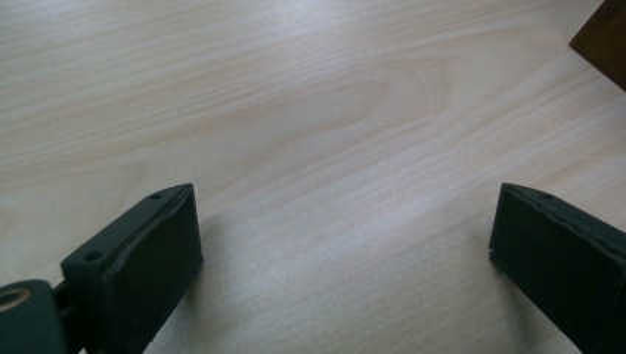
Please tell me the depth of the spot at (604, 182) as seen from the camera. (in cm)
11.1 cm
Quick one: the spot at (203, 198) nearer the lens than the spot at (142, 80)?
yes
Which of these two is further from the camera: the spot at (334, 78), the spot at (251, 241)?
the spot at (334, 78)
How much distance separates the camera from the spot at (603, 101)? (in cm)
12.7 cm
